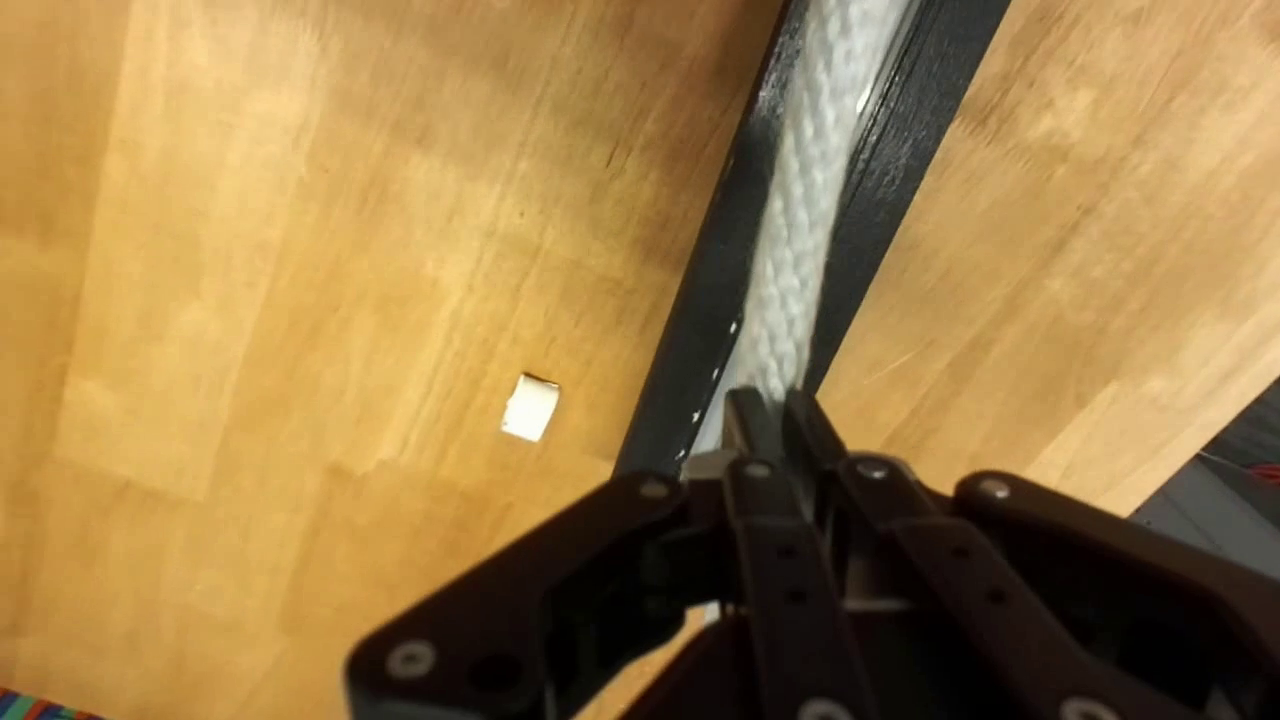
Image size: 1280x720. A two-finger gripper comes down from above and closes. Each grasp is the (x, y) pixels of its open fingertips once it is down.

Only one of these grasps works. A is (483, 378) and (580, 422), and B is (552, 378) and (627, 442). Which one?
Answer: A

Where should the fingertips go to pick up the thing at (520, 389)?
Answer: [[490, 387], [570, 418]]

